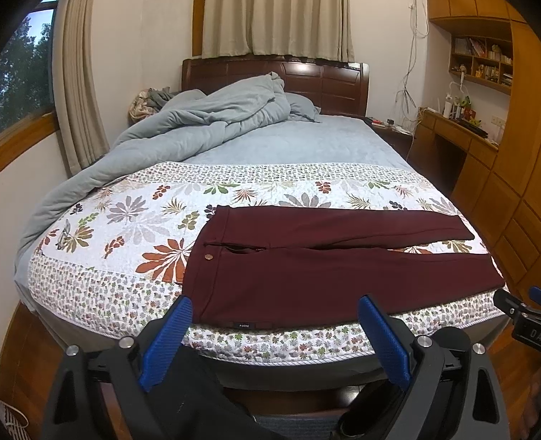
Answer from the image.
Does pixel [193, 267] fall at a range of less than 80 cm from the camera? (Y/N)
Y

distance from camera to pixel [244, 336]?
0.354 m

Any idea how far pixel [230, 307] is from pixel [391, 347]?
0.335 m

